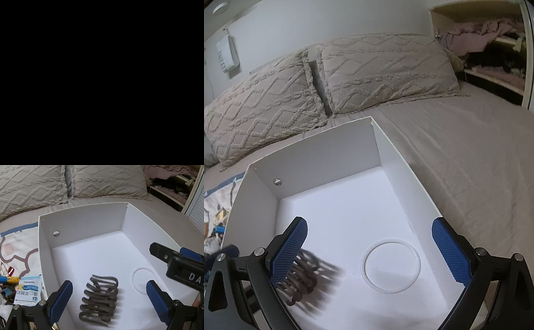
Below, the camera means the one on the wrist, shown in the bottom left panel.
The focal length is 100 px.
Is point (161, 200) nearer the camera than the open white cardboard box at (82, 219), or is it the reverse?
The open white cardboard box at (82, 219).
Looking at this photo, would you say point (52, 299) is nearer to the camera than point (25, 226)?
Yep.
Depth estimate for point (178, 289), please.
Approx. 197 mm.
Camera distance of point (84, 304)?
Approx. 165 mm.
